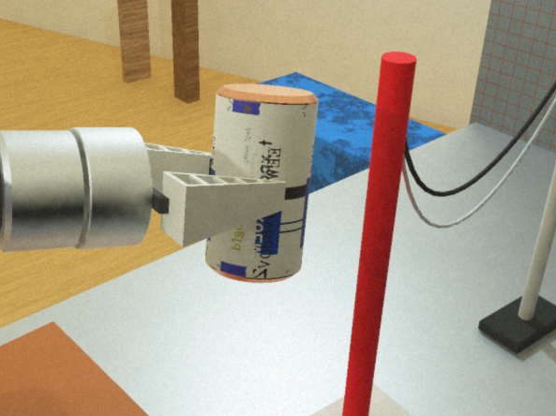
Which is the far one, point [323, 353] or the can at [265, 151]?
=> point [323, 353]
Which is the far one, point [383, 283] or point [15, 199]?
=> point [383, 283]
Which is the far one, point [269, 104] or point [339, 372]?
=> point [339, 372]
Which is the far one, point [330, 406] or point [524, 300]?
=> point [524, 300]
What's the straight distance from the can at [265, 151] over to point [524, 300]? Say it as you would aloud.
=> forty-eight centimetres
